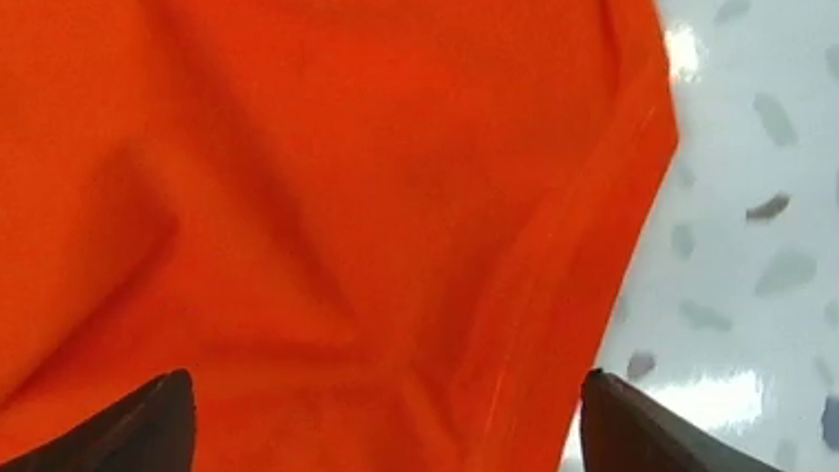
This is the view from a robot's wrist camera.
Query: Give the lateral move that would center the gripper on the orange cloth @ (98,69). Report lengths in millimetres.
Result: left 95 millimetres
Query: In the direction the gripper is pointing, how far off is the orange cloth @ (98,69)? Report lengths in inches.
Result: 6.1 inches
